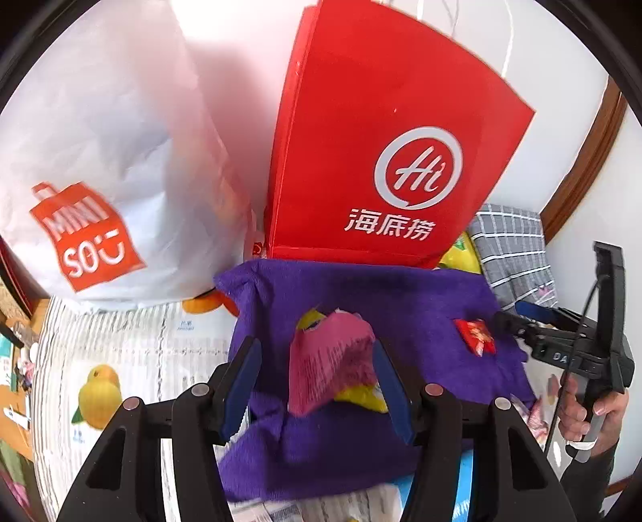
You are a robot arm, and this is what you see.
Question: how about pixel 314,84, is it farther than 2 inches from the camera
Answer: yep

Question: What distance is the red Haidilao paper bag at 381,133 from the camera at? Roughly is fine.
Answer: 6 inches

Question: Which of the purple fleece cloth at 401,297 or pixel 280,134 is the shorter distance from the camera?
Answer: pixel 280,134

